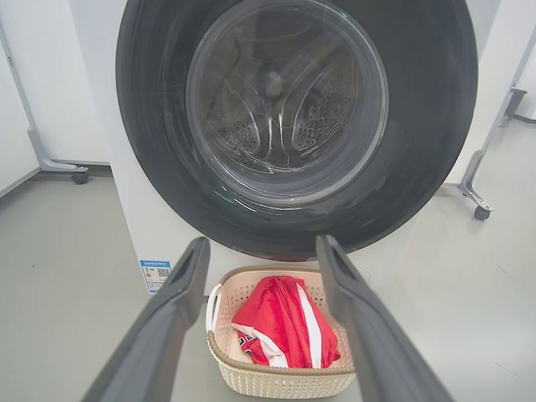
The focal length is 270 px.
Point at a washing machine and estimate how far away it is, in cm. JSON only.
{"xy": [285, 106], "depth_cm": 47.1}
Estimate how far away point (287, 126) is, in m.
0.49
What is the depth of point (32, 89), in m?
0.94
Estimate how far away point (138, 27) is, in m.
0.36
